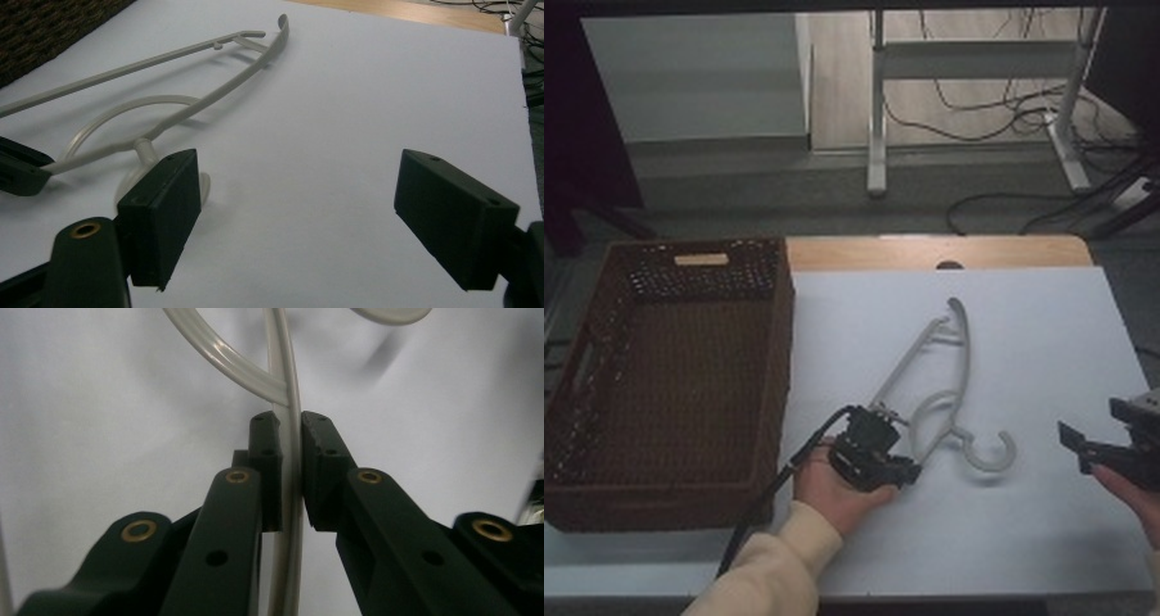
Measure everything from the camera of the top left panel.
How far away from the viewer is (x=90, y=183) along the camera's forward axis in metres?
0.229

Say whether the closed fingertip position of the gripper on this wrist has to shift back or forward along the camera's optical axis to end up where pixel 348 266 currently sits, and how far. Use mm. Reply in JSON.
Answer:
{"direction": "forward", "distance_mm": 74}

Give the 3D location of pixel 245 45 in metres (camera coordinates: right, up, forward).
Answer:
(-0.031, 0.130, 0.335)

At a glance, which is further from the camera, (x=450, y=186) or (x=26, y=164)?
(x=26, y=164)

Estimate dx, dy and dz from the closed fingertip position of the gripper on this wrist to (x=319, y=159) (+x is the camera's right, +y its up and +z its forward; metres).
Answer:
(0.032, 0.001, 0.125)

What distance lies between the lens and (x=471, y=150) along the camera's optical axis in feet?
0.791

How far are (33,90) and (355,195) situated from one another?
0.350m

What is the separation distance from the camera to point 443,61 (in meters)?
0.314

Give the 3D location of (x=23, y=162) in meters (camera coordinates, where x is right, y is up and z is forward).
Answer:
(-0.186, -0.007, 0.208)

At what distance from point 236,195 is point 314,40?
8.87 inches

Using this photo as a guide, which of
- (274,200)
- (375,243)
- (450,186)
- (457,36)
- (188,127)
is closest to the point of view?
(450,186)

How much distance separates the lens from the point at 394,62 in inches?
12.35

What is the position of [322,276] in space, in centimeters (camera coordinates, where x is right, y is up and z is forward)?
(3.3, -8.1, 18.2)

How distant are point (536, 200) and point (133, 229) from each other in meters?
0.280

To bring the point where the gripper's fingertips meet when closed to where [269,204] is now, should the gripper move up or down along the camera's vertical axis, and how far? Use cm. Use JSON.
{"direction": "down", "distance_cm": 3.2}

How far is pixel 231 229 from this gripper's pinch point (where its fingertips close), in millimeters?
109

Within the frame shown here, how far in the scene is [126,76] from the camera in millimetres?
312

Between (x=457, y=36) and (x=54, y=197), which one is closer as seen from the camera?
(x=54, y=197)

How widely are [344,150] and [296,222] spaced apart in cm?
7.9

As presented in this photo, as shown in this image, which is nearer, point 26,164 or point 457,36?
point 26,164

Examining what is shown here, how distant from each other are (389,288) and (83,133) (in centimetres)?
28.5

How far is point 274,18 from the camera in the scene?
373mm

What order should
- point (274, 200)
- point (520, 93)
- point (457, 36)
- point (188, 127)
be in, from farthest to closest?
1. point (457, 36)
2. point (520, 93)
3. point (188, 127)
4. point (274, 200)

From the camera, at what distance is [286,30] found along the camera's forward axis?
1.138 feet

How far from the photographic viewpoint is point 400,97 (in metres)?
0.281

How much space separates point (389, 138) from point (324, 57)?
0.128 metres

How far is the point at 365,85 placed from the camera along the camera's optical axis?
11.50 inches
